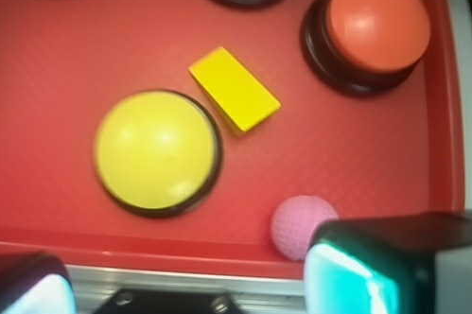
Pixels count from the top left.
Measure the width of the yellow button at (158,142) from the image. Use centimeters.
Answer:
7.9 centimeters
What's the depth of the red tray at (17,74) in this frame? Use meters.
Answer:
0.229 meters
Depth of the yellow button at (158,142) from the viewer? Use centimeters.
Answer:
19.3 centimeters
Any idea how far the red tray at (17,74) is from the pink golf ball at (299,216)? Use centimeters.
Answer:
22.4 centimeters
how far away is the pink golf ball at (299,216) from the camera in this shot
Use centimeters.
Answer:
18.9 centimeters
